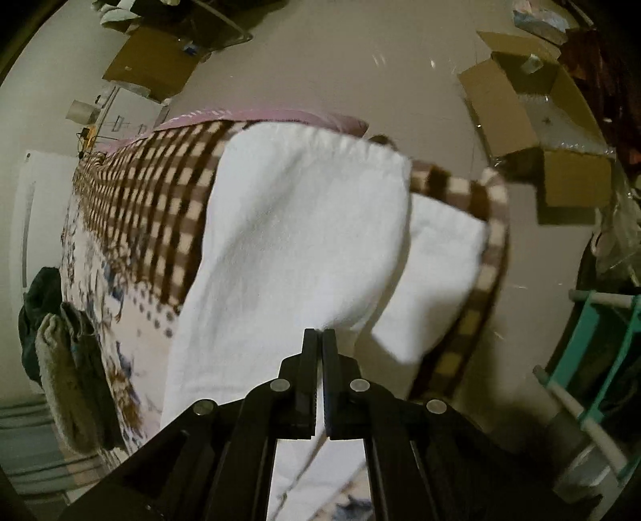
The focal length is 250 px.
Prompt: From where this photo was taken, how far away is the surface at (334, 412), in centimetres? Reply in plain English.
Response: Relative to the camera, the surface at (334, 412) sits at a depth of 6.4 cm.

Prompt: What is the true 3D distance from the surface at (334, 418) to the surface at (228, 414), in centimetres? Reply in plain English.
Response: The Euclidean distance from the surface at (334, 418) to the surface at (228, 414) measures 3.2 cm.

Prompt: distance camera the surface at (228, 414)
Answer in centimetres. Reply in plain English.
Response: The camera is separated from the surface at (228, 414) by 6.3 cm.

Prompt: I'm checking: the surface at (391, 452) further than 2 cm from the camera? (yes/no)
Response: Yes

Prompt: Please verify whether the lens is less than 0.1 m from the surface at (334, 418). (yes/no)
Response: Yes

